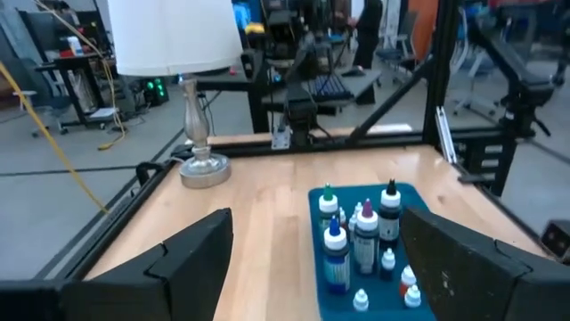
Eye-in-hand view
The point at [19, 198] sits 2.27 m from the camera.
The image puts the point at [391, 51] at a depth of 4.27 m.
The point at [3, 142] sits 3.49 m from the camera.
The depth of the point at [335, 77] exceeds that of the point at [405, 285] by 0.84 m.
